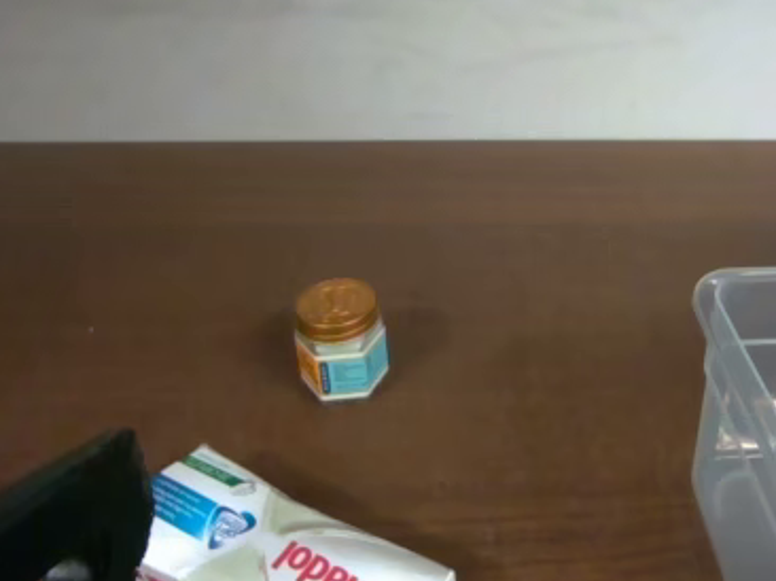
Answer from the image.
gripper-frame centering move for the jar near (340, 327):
68 mm left / 115 mm down.
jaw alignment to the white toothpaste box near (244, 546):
83 mm left / 135 mm down.
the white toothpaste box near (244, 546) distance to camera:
238 mm.
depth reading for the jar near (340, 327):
323 mm.
